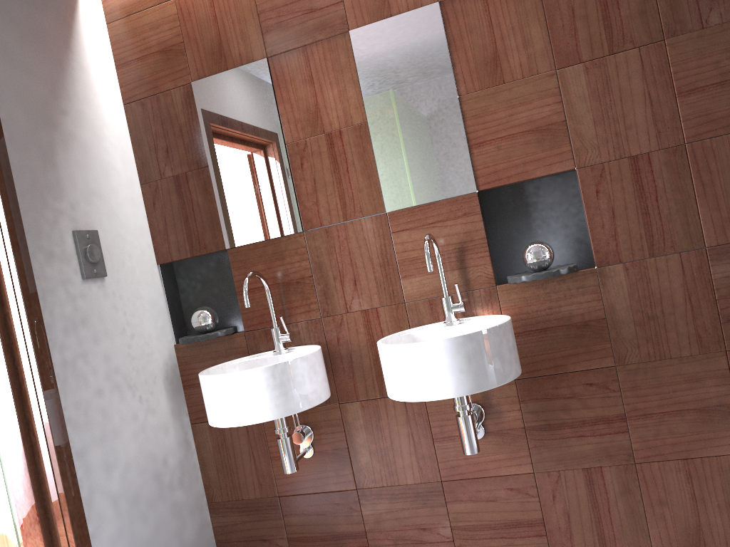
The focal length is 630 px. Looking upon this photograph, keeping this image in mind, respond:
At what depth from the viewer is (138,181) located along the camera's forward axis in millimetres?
2452

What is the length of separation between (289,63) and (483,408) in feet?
4.53

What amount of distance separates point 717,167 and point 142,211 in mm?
1987

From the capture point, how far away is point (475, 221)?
2.09 meters

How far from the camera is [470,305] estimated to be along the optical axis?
2.12m

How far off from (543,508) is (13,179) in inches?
77.3

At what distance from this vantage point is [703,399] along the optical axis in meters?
1.93

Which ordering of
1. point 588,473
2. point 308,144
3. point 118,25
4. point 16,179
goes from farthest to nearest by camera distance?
1. point 118,25
2. point 308,144
3. point 588,473
4. point 16,179

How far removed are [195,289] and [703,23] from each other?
1.99 meters

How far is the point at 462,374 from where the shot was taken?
1737 millimetres

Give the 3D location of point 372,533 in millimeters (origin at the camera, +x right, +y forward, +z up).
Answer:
(27, 2283, -941)

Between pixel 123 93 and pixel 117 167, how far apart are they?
1.06ft

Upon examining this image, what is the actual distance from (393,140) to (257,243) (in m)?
0.63

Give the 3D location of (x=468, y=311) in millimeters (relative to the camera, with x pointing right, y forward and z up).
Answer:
(348, 2122, -128)

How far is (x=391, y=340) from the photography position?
2.05 meters

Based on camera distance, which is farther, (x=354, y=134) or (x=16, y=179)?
(x=354, y=134)

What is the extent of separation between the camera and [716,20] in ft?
6.05

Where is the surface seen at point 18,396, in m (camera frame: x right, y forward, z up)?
(-1.01, 1.84, -0.36)

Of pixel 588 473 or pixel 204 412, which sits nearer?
pixel 588 473

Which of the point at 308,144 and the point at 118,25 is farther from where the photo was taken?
the point at 118,25

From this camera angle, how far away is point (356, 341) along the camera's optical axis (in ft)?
7.37

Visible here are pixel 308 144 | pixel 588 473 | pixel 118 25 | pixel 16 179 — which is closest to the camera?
pixel 16 179

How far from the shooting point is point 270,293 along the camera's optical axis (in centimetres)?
227
